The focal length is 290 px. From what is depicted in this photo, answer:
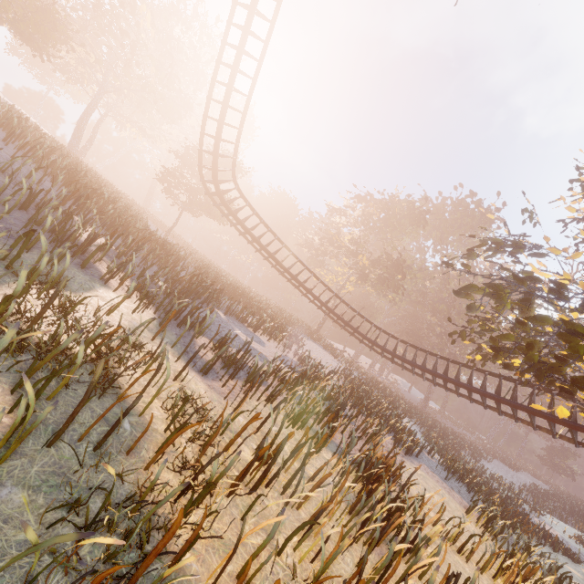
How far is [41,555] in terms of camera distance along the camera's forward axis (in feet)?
8.16

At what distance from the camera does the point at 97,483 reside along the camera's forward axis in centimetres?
324

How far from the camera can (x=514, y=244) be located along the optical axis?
13.7 m

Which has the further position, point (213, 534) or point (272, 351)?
point (272, 351)

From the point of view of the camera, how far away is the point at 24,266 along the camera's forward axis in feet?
14.2

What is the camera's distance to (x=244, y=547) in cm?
419

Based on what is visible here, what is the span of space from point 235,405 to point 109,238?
20.8 ft

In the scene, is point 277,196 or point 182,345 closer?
point 182,345

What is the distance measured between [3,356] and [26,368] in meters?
0.31

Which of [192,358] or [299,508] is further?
[192,358]

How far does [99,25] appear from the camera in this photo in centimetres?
2709

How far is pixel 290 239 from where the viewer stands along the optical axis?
77938 mm

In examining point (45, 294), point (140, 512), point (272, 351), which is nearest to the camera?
point (140, 512)

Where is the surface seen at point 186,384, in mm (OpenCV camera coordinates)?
(-2488, 2187, 6895)

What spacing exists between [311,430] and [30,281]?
28.3 ft

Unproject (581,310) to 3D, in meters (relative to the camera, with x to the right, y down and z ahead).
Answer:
(10.64, 0.69, 10.72)

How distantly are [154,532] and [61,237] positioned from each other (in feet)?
27.8

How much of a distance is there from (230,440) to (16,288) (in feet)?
14.0

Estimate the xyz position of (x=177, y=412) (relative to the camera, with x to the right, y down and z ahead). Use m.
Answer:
(-1.97, 2.08, 5.03)

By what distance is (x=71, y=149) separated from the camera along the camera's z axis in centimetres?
3109

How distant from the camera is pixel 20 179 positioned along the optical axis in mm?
10211

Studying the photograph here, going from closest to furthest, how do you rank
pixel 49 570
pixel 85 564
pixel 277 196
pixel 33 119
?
1. pixel 49 570
2. pixel 85 564
3. pixel 33 119
4. pixel 277 196

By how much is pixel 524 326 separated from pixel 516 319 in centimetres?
27
